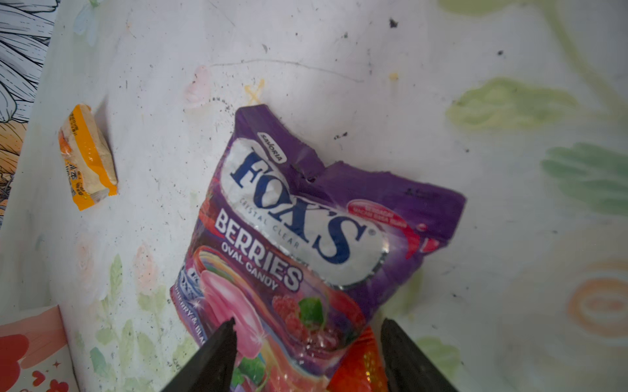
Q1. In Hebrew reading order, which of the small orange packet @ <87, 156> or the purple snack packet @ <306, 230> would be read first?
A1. the purple snack packet

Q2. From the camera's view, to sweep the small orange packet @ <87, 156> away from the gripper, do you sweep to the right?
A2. no

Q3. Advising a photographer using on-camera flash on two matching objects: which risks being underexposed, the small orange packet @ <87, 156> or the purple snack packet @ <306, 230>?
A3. the small orange packet

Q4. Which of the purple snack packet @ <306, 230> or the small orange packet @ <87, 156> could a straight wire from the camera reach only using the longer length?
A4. the small orange packet

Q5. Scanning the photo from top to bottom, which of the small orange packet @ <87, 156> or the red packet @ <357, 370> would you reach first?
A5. the small orange packet

